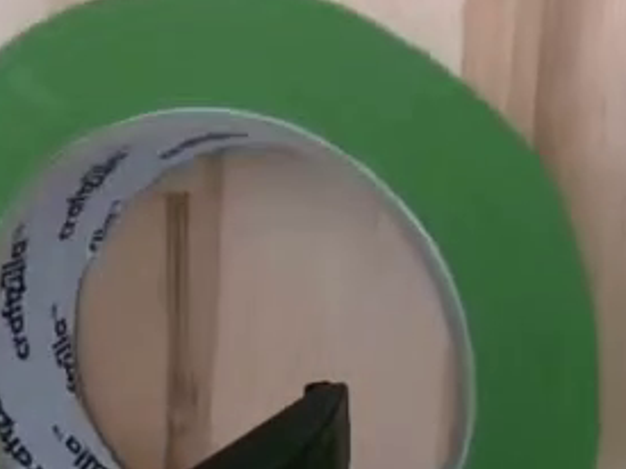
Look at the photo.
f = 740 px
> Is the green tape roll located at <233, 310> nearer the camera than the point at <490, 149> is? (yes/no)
no
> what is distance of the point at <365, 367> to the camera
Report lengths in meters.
0.134m
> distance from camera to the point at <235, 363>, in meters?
0.141m
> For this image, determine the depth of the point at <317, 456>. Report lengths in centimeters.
8.7cm
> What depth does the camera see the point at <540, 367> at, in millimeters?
103mm
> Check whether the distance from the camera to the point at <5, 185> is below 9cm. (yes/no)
no
